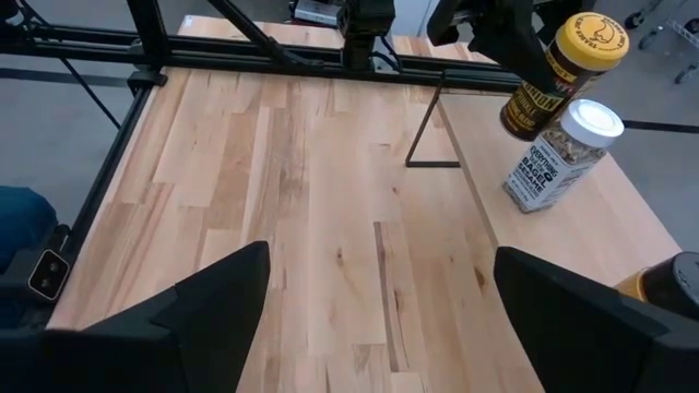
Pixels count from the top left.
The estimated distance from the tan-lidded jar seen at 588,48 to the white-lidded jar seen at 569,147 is 7.5 cm.
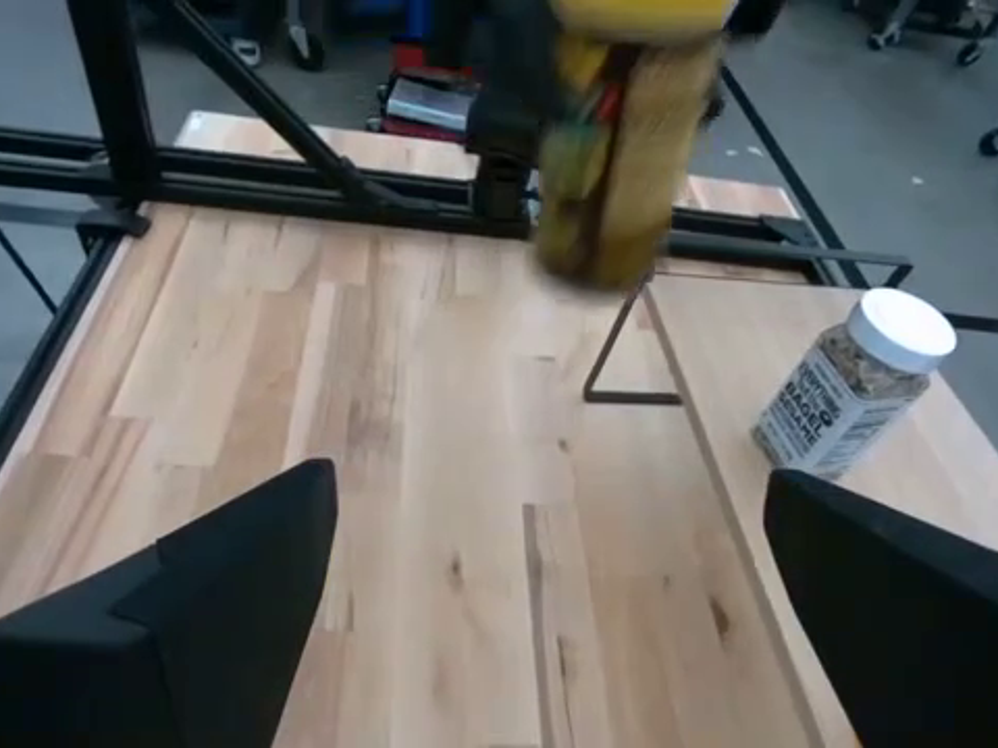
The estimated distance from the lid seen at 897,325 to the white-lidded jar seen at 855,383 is 3.2 cm.
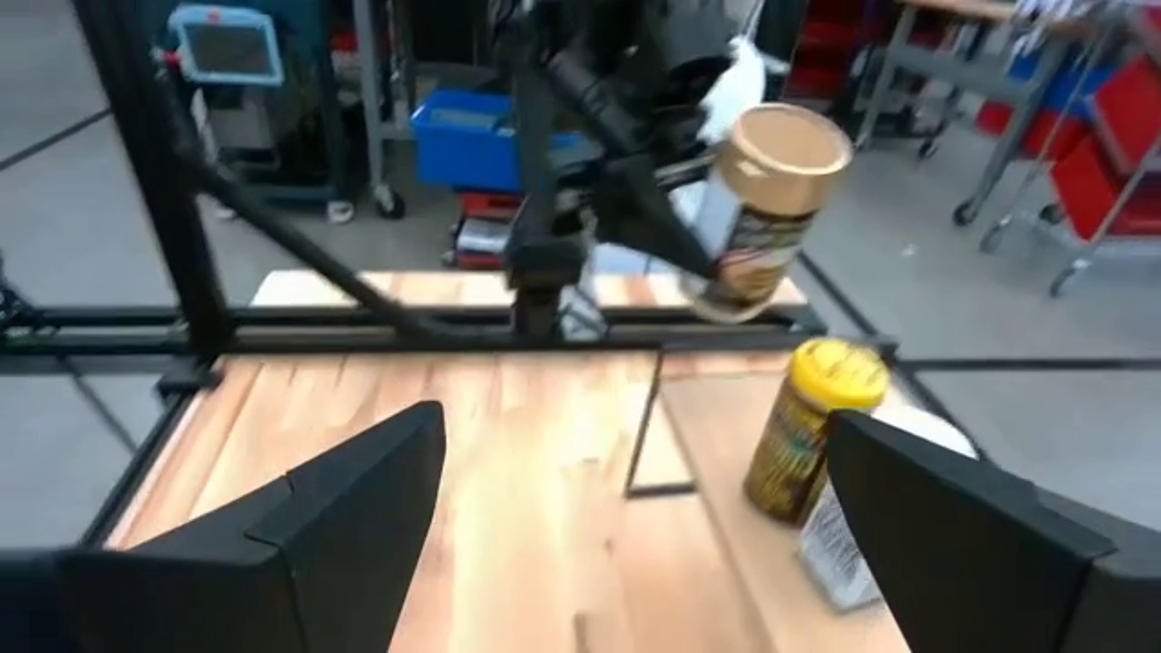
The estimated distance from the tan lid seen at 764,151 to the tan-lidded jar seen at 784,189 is 3.5 cm.
